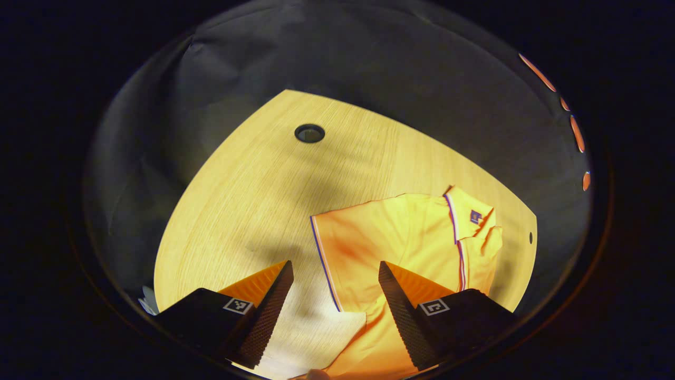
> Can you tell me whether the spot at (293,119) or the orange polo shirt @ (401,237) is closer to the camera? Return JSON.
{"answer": "orange polo shirt @ (401,237)"}
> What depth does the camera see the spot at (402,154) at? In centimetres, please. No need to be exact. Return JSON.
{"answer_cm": 30}
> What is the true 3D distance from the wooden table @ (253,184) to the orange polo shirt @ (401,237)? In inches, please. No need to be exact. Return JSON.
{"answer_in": 10}
